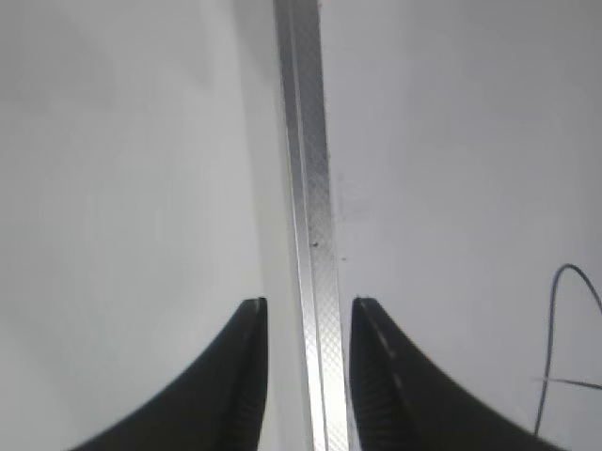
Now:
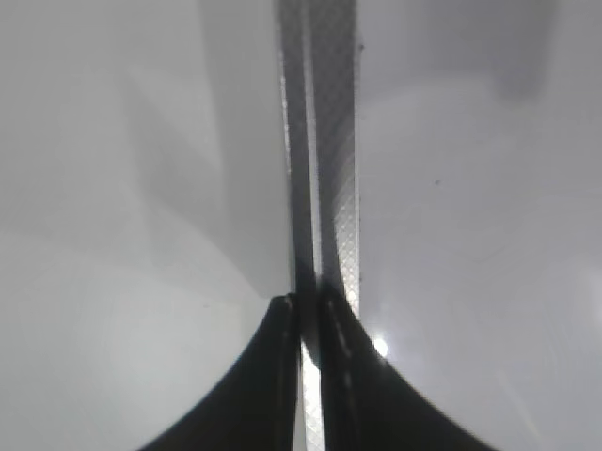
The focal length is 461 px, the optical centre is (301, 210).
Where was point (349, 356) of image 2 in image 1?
on the gripper
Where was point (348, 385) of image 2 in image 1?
on the gripper
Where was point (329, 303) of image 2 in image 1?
on the gripper
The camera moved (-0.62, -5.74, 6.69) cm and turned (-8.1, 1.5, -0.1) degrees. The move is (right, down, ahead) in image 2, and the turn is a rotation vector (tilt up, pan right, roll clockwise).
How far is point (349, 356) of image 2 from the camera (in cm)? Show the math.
Match in image 1: it moves with the camera, so can't triangulate
Depth by eye ≈ 8.8 cm
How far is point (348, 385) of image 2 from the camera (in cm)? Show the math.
Match in image 1: it moves with the camera, so can't triangulate
Depth by eye ≈ 7.8 cm
